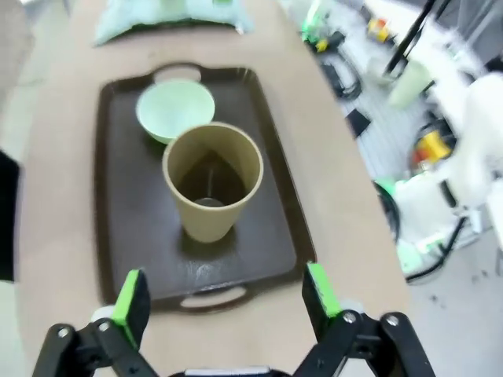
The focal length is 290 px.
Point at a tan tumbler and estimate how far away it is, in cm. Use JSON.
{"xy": [212, 164], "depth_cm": 32.0}
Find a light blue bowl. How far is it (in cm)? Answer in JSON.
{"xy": [171, 106], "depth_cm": 40.8}
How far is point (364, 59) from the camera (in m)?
0.86
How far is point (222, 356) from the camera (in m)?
0.32
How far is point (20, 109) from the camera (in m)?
1.40
